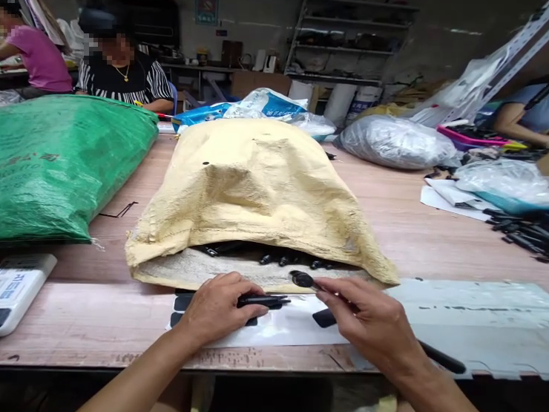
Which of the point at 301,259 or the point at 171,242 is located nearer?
the point at 171,242

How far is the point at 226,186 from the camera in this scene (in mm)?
434

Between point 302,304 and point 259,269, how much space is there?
0.312ft

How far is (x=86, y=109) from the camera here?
0.552m

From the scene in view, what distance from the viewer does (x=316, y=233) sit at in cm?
47.5

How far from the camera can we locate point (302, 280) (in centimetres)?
30.2

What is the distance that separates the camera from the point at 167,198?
364mm

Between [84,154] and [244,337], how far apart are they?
1.691ft

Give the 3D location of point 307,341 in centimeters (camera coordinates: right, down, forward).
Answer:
(4.3, 24.7, 32.8)

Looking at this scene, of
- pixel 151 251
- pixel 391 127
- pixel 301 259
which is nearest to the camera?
pixel 151 251

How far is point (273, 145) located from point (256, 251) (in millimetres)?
293

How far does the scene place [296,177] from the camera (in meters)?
0.512

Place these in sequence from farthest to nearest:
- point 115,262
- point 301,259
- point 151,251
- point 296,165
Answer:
point 296,165 → point 301,259 → point 115,262 → point 151,251

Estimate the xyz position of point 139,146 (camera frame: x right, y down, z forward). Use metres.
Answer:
(-0.395, -0.235, 0.620)

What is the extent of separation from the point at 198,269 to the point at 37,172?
1.132 ft

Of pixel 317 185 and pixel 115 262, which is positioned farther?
pixel 317 185

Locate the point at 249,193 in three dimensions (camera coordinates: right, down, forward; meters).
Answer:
(-0.049, -0.033, 0.444)

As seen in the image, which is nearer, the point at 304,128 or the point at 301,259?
the point at 301,259

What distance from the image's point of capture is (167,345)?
23.3cm

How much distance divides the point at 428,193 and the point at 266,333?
2.568 feet

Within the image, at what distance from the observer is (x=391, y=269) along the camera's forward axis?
44.3 centimetres

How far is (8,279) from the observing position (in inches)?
10.25

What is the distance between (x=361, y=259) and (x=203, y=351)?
1.074ft
